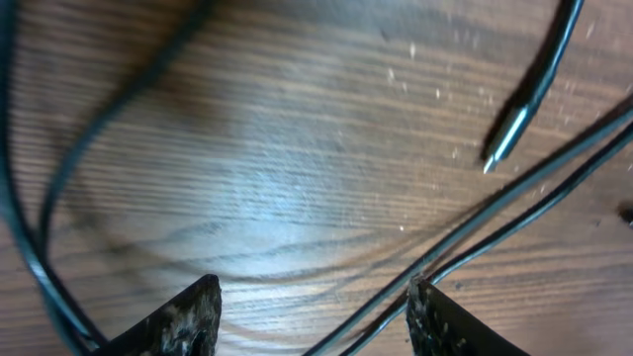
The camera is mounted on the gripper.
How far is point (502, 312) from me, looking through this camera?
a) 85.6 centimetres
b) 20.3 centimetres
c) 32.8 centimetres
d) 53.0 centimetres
b
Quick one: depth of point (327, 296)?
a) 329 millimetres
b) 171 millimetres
b
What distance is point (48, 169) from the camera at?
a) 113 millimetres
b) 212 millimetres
a
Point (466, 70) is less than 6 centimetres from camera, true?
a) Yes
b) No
b
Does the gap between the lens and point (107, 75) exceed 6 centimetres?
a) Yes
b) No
a
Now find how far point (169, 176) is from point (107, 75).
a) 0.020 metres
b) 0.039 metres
b
